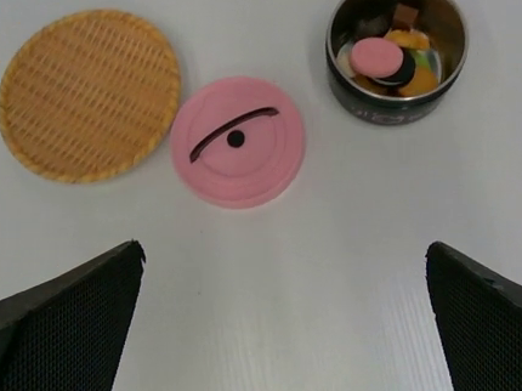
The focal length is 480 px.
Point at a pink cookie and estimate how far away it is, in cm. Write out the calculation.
Pixel: (374, 57)
Endpoints: (350, 57), (402, 57)
Apparent size = 402 - 350 = 52 px
Actual size ≈ 4.5 cm
Distance from the camera = focal length × actual size / apparent size = 480 × 4.5 / 52 = 41.5 cm
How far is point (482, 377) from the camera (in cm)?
10.6
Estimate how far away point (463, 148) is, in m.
0.433
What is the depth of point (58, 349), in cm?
9.6
